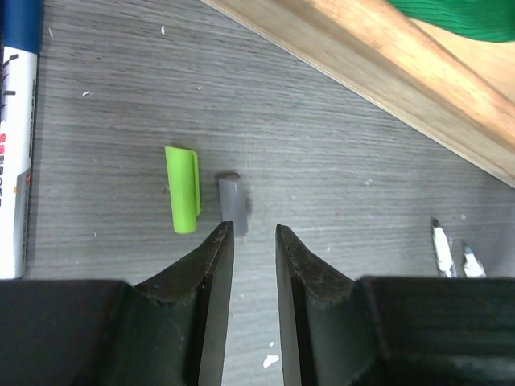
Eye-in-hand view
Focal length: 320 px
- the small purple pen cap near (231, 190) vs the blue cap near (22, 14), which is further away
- Of the small purple pen cap near (231, 190) and the blue cap near (22, 14), the more remote from the camera is the small purple pen cap.
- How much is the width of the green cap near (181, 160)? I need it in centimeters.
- Side to side, the width of the green cap near (181, 160) is about 1.4cm.
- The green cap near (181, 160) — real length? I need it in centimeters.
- End to end, the green cap near (181, 160) spans about 4.1cm.
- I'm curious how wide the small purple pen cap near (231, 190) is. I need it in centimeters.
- To grasp the small purple pen cap near (231, 190), the gripper must open about 1.2cm.
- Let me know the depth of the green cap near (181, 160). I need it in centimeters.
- Seen from the camera, the green cap near (181, 160) lies at a depth of 14.2cm.
